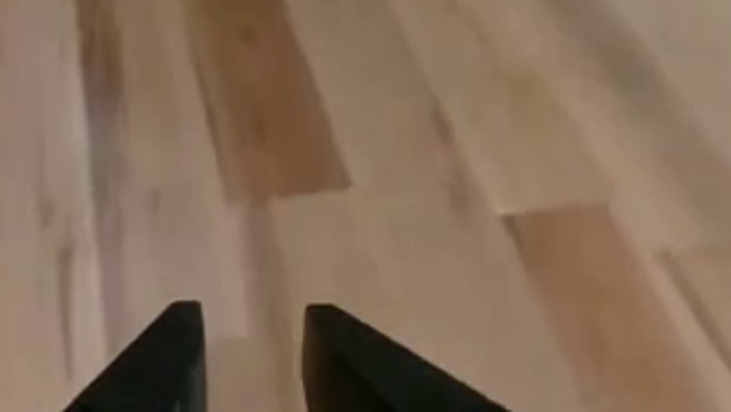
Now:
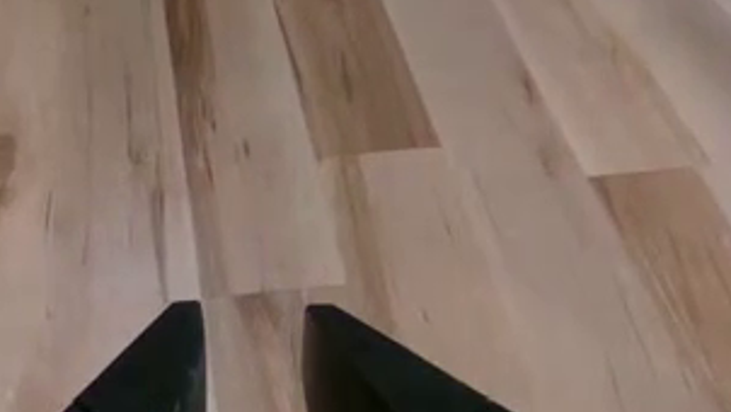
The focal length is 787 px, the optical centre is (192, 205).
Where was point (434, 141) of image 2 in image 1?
[347, 184]
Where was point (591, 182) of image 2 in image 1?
[502, 222]
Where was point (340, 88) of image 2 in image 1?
[253, 132]
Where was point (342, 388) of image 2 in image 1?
on the gripper
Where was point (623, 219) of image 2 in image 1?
[532, 259]
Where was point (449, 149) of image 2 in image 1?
[361, 191]
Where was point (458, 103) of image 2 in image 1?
[371, 144]
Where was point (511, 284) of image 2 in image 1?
[419, 332]
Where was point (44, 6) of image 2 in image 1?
out of view
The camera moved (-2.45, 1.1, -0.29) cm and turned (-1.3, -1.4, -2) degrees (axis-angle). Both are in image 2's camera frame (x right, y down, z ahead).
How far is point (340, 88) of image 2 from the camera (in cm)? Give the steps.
In image 1: (253, 132)
Lens distortion: small
Without the rotation = (253, 132) rotated by (1.3, 1.4, 2) degrees = (275, 116)
Parallax in x = 275 - 340 = -65 px
Pixels from centre = 275 - 192 = 83 px
Depth = (focal length * move right - pixels from centre * move ahead) / parallax = (787 * (-2.45) - 83 * (-0.29)) / (-65) = (-1928.15 - (-24.07)) / (-65) = -1904.08 / (-65) = 29.3 cm
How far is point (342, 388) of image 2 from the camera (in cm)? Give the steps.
In image 1: it moves with the camera, so can't triangulate
Depth by eye ≈ 8.6 cm
